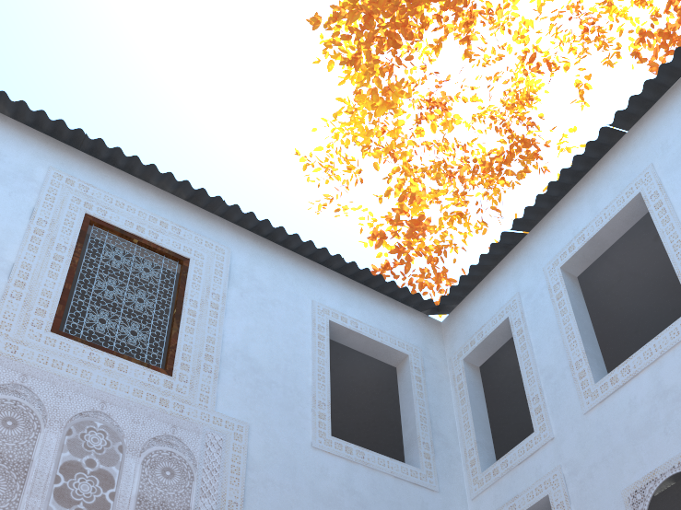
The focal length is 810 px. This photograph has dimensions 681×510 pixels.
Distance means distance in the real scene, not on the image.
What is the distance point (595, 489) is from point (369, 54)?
6.09m

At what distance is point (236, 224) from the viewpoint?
5636 mm

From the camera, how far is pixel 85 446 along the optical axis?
363 cm

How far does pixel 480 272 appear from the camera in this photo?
19.2ft

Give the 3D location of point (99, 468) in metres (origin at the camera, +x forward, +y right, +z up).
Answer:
(3.59, -1.11, -0.96)

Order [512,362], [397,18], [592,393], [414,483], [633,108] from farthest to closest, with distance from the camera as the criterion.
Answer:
[397,18], [512,362], [633,108], [414,483], [592,393]

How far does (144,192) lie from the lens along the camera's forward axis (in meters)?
5.20

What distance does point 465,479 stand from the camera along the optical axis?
496 centimetres

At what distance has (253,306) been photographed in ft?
16.5

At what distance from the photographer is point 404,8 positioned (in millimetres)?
9076

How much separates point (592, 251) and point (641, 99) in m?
0.92

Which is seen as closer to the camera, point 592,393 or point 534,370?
point 592,393

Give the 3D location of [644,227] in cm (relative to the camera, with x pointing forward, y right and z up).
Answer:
(560, 206, 18)

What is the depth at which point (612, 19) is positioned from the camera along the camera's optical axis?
11.8 m

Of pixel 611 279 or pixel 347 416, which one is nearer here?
pixel 611 279

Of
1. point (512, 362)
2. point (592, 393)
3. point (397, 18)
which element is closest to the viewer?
point (592, 393)

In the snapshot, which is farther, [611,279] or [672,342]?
[611,279]

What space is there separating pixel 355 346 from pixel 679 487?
4038 mm

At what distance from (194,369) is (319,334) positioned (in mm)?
1048

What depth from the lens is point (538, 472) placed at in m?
4.41

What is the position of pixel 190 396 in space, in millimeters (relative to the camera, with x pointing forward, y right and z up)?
(4203, -793, -736)

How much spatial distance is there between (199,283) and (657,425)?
2.68 m

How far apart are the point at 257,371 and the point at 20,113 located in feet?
6.85
